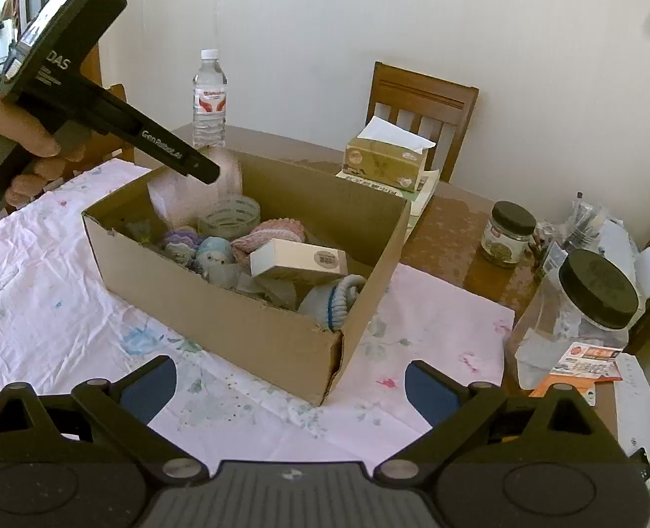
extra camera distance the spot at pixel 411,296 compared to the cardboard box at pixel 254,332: 15.7 cm
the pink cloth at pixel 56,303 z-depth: 34.8 cm
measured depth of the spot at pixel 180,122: 173.3 cm
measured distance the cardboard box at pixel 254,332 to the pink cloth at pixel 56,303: 26.9 cm
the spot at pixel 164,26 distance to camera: 143.6 cm
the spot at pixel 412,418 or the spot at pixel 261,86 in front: the spot at pixel 412,418
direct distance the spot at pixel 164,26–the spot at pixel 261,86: 67.0 cm
